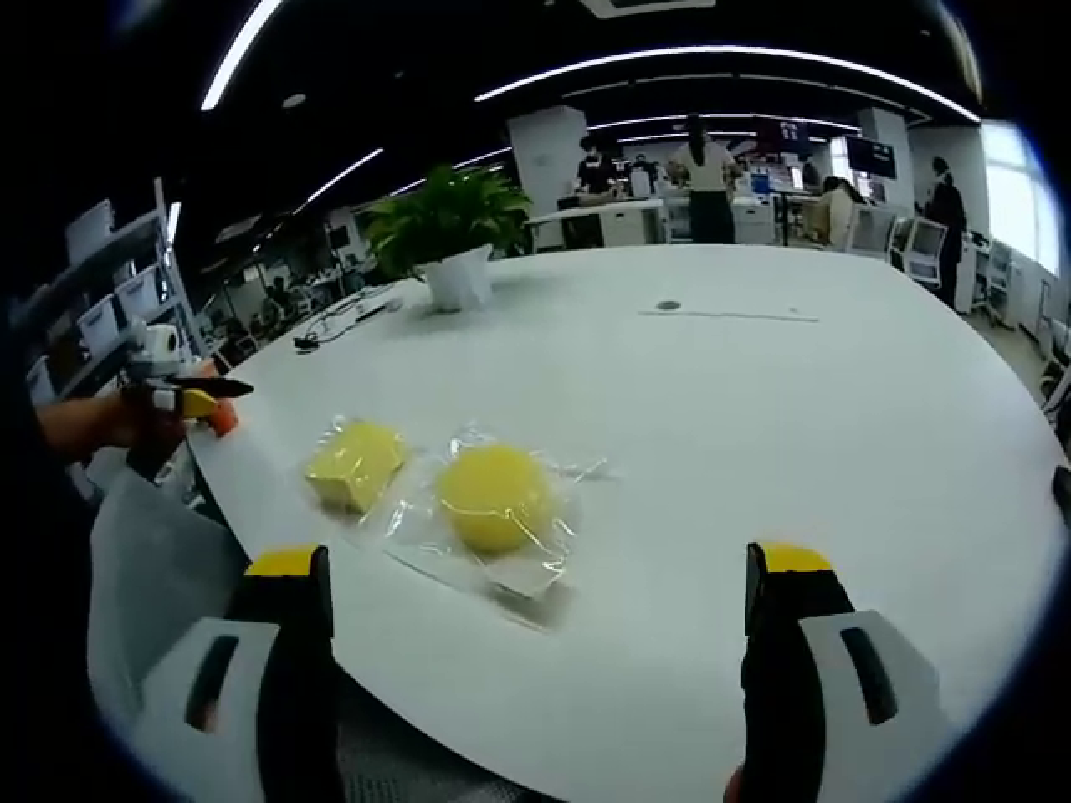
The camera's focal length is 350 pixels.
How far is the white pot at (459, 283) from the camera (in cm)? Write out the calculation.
Physical size ≈ 13.0 cm
Opposite edges: (431, 293), (487, 274)
Apparent size = √((487 − 431)² + (293 − 274)²) = 59 px
Distance = focal length × physical size ÷ apparent size = 350 × 13.0 ÷ 59 = 77.1 cm
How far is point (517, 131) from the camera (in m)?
4.475
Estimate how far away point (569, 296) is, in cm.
67.1
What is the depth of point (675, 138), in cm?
460.1
